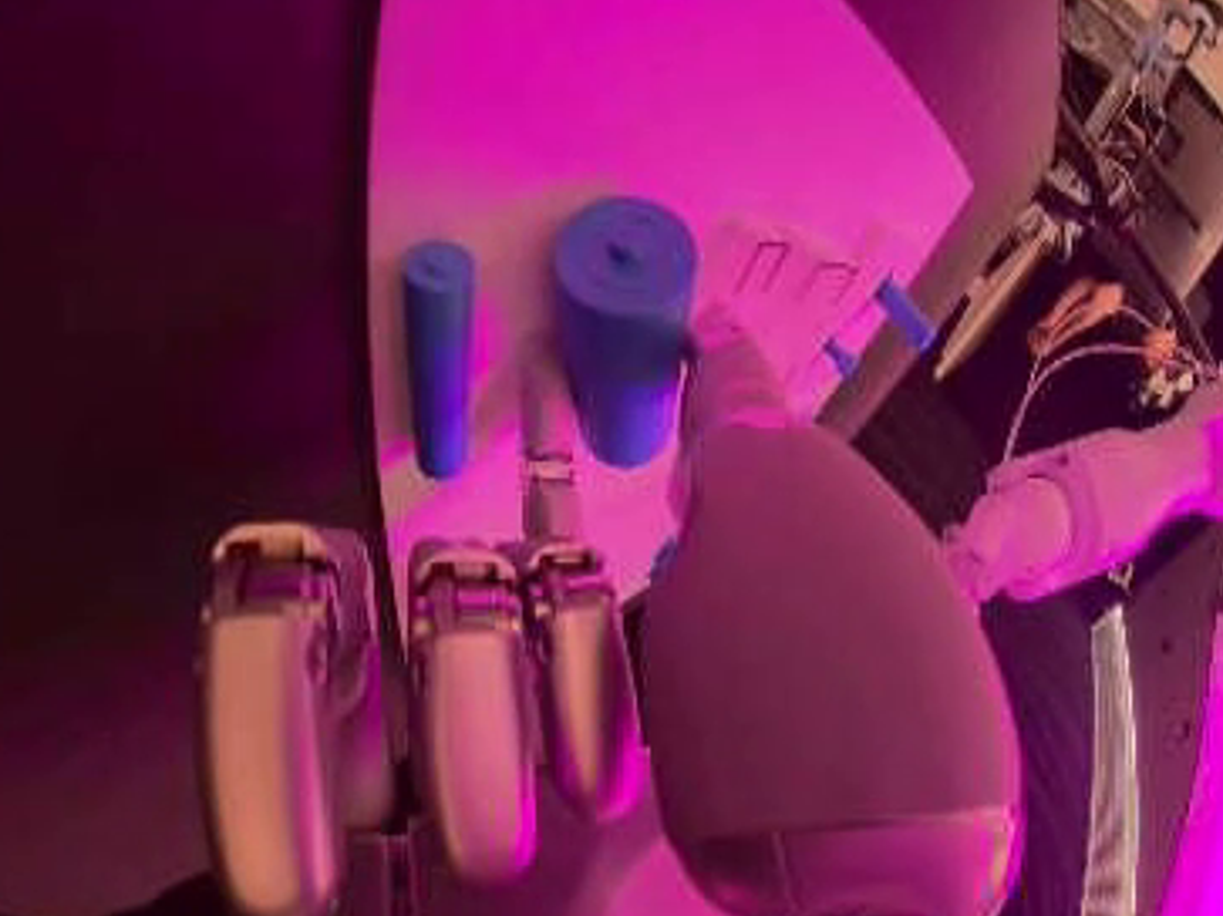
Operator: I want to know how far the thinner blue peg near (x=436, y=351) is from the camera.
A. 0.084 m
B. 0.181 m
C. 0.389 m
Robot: A
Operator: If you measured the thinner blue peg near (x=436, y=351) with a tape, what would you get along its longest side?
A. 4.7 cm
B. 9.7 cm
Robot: A
